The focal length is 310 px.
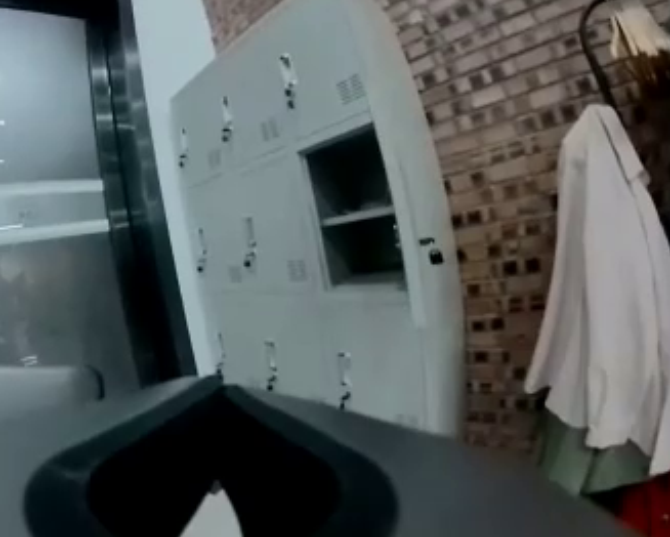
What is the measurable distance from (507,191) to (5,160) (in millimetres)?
1840

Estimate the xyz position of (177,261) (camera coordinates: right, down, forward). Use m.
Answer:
(-0.629, -0.014, 1.143)

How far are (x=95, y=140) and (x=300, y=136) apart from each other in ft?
3.24

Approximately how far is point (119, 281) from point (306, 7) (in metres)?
1.26

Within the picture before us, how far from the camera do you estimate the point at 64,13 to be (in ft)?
2.60

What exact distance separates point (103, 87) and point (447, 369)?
1808mm

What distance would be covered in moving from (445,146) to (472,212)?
0.24 m

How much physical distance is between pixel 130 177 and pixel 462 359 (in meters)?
1.48

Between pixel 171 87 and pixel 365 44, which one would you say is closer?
pixel 365 44

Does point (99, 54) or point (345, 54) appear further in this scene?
point (99, 54)

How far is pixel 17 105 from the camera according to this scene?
0.69 m

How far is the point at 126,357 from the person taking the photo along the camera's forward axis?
1116 millimetres

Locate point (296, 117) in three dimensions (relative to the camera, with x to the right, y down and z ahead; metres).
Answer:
(-0.093, -0.433, 0.831)

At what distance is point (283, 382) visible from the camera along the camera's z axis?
1079 millimetres

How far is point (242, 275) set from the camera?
1.07 meters

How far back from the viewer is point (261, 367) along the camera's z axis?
1.12 m

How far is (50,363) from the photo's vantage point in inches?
33.31

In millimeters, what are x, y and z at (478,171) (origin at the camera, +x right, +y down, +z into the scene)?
(494, -303, 1035)

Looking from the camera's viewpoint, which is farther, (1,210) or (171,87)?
(171,87)

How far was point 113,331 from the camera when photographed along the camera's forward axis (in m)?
1.08

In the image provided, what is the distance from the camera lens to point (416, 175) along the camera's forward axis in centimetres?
83.4
